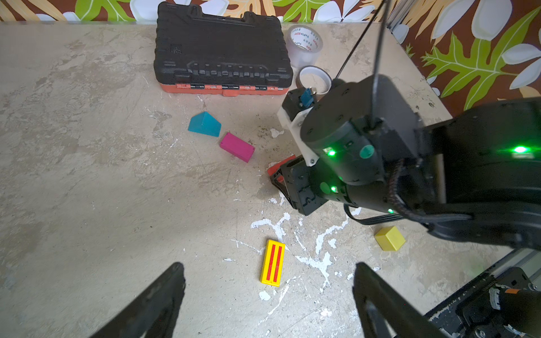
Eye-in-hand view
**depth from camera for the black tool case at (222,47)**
Close to 379 mm.

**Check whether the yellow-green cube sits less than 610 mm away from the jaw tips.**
Yep

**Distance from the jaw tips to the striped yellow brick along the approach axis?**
Approximately 137 mm.

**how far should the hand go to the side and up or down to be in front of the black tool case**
Adjust 88 mm left and 118 mm up.

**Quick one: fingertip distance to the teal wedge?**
Around 303 mm, I'd say.

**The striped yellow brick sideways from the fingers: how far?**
For the striped yellow brick: 8 mm right.

